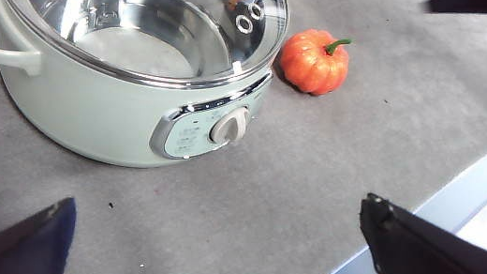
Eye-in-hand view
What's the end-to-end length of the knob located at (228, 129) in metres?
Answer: The physical length of the knob located at (228, 129) comes to roughly 0.037m.
